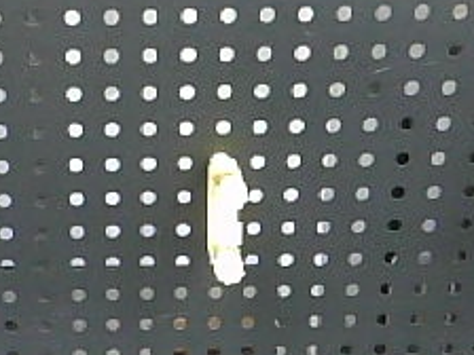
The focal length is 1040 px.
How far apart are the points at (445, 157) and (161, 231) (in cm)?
12.8
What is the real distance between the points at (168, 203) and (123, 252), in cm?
3.0
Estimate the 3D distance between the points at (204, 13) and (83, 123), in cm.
6.7
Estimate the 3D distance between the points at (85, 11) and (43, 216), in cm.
9.1
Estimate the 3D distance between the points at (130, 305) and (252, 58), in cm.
12.4
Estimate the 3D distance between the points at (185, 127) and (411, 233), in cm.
11.5
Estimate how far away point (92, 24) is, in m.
0.421
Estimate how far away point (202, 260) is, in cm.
47.1
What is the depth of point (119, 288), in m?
0.478
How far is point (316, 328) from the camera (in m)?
0.486
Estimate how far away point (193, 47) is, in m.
0.427
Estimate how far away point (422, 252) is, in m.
0.473
